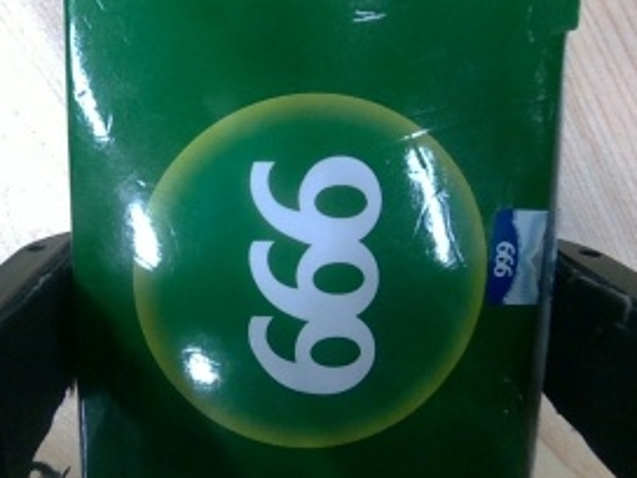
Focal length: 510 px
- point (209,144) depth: 7.3 centimeters.
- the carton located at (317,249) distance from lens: 7.7 centimeters.
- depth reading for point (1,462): 6.3 centimeters.
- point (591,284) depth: 8.4 centimeters.
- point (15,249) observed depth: 14.1 centimeters.
